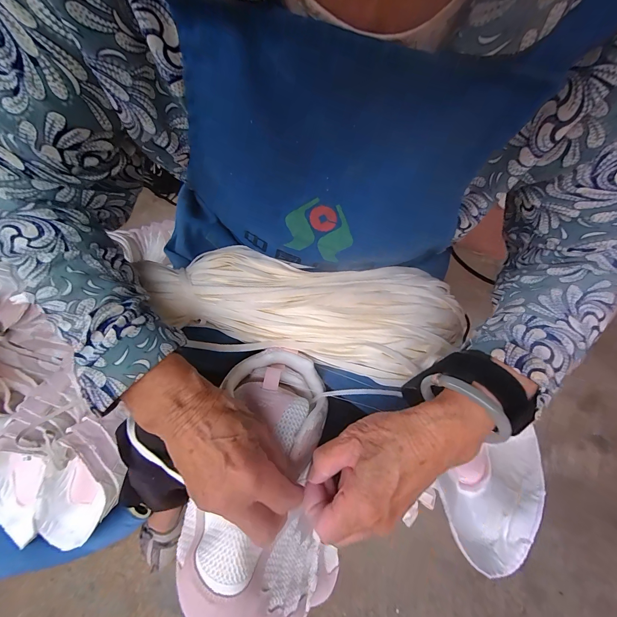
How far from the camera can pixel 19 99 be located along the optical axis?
173 mm

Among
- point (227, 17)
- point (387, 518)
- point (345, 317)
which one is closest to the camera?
point (227, 17)

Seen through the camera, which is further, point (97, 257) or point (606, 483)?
point (606, 483)

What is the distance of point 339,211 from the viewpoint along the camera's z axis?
260 millimetres

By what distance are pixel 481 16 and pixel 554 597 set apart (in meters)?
0.999

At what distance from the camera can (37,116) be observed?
17.9 cm

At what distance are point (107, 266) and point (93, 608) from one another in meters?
0.790

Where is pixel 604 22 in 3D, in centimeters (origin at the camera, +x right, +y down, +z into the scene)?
(14.5, -14.0, 14.5)

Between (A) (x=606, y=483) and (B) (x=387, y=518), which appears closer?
(B) (x=387, y=518)

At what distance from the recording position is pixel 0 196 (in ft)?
0.633

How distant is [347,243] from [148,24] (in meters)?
0.199

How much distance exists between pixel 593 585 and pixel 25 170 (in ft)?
3.759

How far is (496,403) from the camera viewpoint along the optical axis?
0.209 m

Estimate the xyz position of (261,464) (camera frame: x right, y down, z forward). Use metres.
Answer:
(-0.033, 0.110, 0.206)

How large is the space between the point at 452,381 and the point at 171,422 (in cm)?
21.2

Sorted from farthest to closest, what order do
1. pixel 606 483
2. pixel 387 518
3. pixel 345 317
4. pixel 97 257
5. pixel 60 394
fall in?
pixel 606 483 → pixel 60 394 → pixel 345 317 → pixel 97 257 → pixel 387 518

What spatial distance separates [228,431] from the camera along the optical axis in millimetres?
213

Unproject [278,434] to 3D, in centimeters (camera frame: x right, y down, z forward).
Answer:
(-2.8, 11.8, 27.6)

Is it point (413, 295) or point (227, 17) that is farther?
point (413, 295)

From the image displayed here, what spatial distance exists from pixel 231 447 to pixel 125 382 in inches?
3.44

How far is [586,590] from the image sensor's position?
2.092 feet

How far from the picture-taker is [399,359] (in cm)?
30.5

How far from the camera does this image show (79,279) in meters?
0.209
